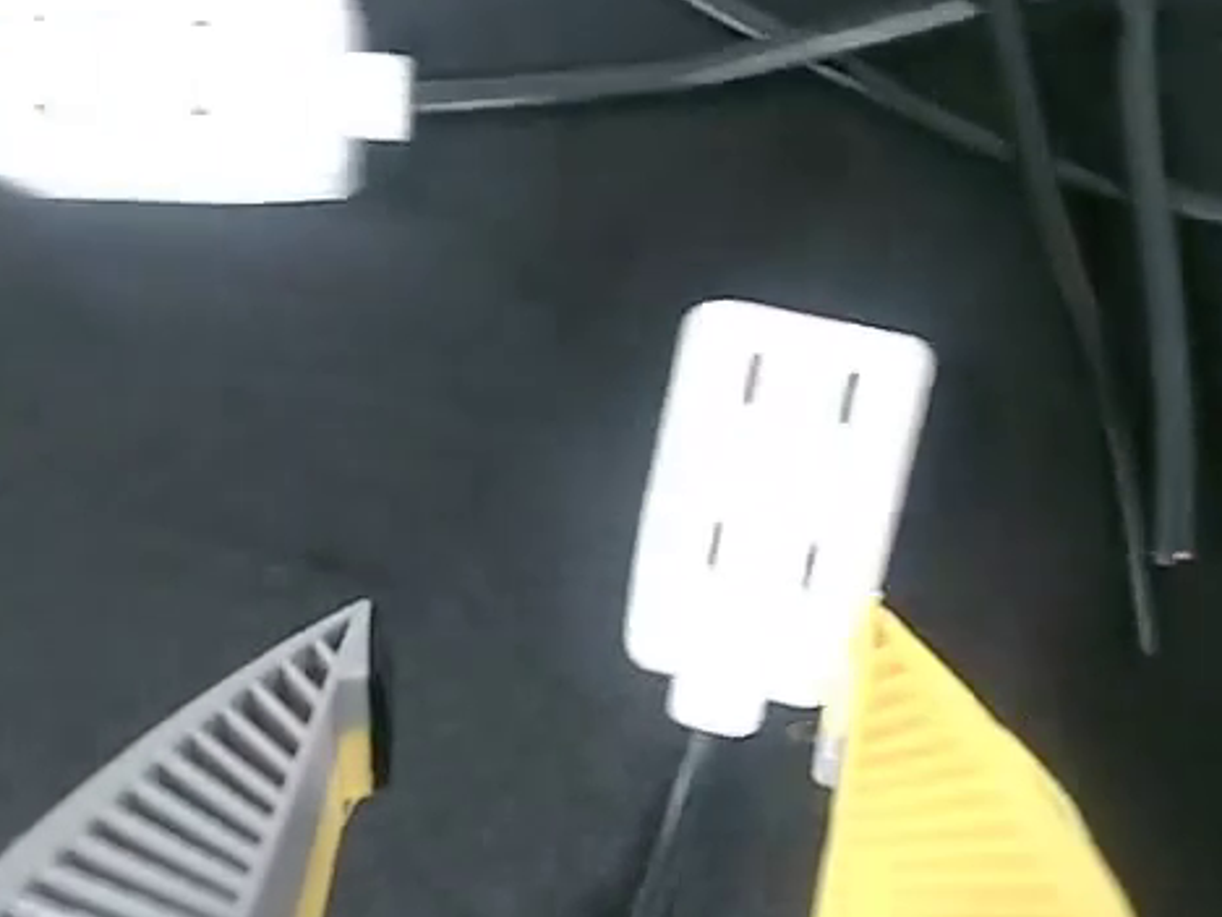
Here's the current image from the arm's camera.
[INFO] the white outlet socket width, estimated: 3.1 cm
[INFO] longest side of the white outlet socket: 5.7 cm
